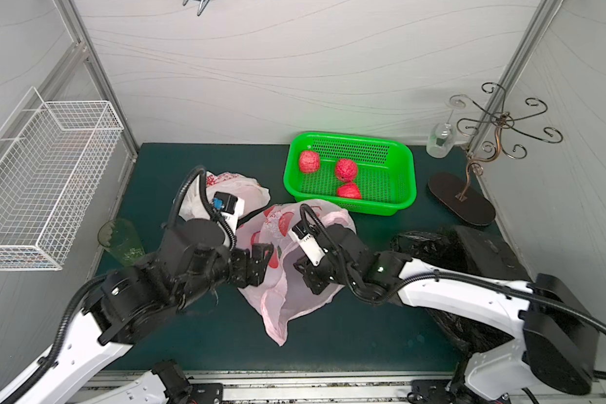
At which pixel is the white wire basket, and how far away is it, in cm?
(56, 154), 77.9 cm
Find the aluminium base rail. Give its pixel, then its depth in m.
(278, 393), 0.767 m
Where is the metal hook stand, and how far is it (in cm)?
(504, 123), 85.8 cm
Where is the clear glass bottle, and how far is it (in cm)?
(441, 141), 97.8 cm
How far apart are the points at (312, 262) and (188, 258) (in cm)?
33.7
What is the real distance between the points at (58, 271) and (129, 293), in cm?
26.6
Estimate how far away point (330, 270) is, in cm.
68.8
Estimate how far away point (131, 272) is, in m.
0.460
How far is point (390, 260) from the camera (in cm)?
60.8
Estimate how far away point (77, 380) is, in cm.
41.5
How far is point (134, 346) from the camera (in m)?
0.443
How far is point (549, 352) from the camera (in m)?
0.425
